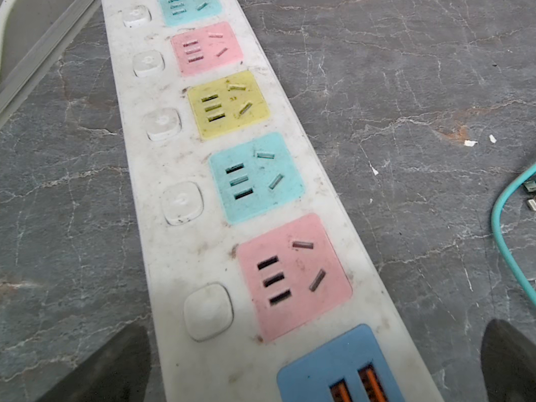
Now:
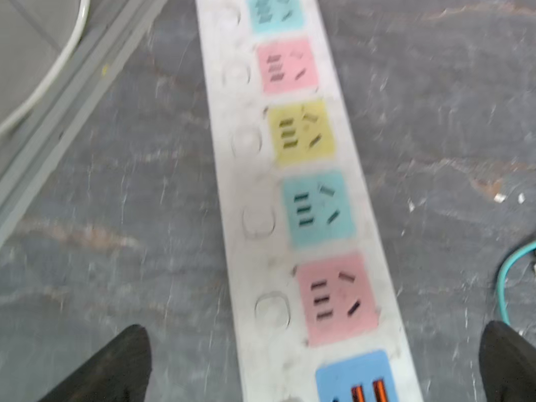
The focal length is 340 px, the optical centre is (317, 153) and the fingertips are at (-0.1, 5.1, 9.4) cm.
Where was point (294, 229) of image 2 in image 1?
[229, 204]
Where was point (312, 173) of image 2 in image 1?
[245, 140]
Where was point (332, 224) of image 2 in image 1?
[276, 189]
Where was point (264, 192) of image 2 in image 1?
[187, 170]
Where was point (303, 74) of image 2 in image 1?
[225, 52]
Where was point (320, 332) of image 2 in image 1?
[276, 321]
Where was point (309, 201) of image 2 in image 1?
[245, 171]
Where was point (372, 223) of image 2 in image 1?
[325, 179]
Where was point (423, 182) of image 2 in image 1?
[382, 144]
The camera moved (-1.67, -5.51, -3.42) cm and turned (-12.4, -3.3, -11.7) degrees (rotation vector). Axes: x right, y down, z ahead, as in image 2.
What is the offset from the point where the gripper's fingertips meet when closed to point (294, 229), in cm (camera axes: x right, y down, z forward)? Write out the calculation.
In image 1: (229, 204)
Lens distortion: small
Corrected for the turn = (229, 204) rotated by (12.4, 3.3, 11.7) degrees = (249, 114)
Parallax in y = 114 - 229 = -115 px
Pixels from centre = 114 - 153 = -39 px
Depth = (focal length * move down - pixels from centre * move ahead) / parallax = (340 * (-5.51) - (-39) * (-3.42)) / (-115) = (-1873.4 - 133.38) / (-115) = -2006.78 / (-115) = 17.5 cm
Right of the camera ≈ -1.1 cm
Down from the camera ≈ 3.6 cm
Offset = (right, down, depth) - fingertips = (-1.1, 3.6, 17.5) - (-0.1, 5.1, 9.4) = (-1.0, -1.5, 8.1) cm
Would closing now pinch that exact spot? no
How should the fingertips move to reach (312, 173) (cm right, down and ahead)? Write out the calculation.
In image 1: (245, 140)
Lens distortion: small
Corrected for the turn = (245, 140) rotated by (12.4, 3.3, 11.7) degrees = (275, 53)
Parallax in y = 53 - 173 = -120 px
Pixels from centre = 53 - 153 = -100 px
Depth = (focal length * move down - pixels from centre * move ahead) / parallax = (340 * (-5.51) - (-100) * (-3.42)) / (-120) = (-1873.4 - 342) / (-120) = -2215.4 / (-120) = 18.5 cm
Right of the camera = (x - centre x) * depth / focal length = (312 - 317) * 18.5 / 340 = -0.3 cm
Down from the camera = (y - centre y) * depth / focal length = (173 - 153) * 18.5 / 340 = 1.1 cm
Offset = (right, down, depth) - fingertips = (-0.3, 1.1, 18.5) - (-0.1, 5.1, 9.4) = (-0.2, -4.0, 9.1) cm
Would closing now pinch that exact spot? no
